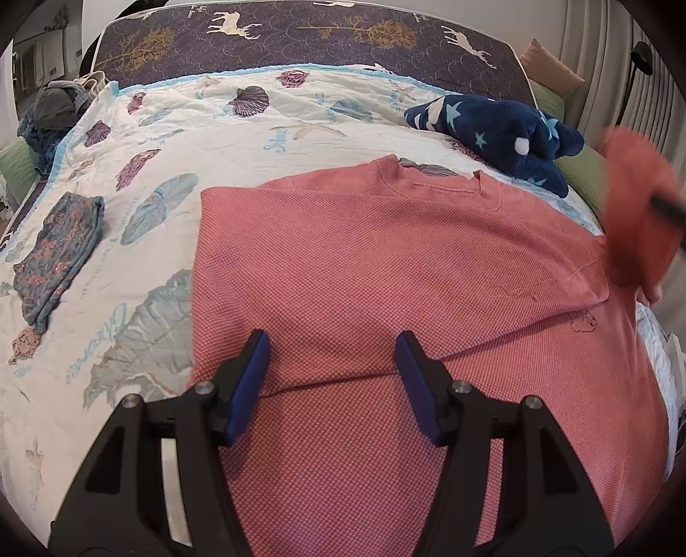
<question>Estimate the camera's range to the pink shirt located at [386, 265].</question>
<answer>approx. 14.3 centimetres</answer>
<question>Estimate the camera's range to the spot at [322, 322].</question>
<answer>approx. 11.7 centimetres</answer>
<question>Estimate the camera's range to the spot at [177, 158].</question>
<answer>approx. 30.6 centimetres</answer>
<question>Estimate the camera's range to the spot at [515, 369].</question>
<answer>approx. 10.4 centimetres</answer>
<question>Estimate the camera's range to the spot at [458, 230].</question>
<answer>approx. 17.6 centimetres</answer>
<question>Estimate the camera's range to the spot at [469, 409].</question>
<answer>approx. 6.2 centimetres</answer>
